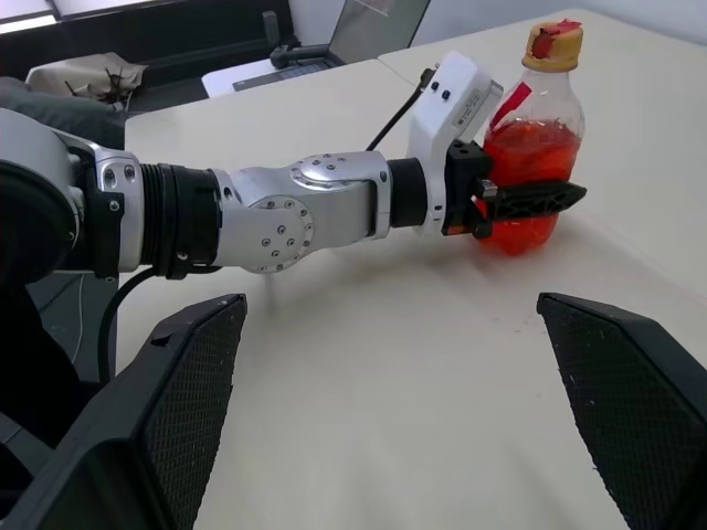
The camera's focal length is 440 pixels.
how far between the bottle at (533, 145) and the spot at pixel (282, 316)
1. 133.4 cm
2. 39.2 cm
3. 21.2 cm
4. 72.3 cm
3
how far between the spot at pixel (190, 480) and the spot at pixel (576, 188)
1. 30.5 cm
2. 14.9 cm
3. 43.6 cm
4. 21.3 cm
1
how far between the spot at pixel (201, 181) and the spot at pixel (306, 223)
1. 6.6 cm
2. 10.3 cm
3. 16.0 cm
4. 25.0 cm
1
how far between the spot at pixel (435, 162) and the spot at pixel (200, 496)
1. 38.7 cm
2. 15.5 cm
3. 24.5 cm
3
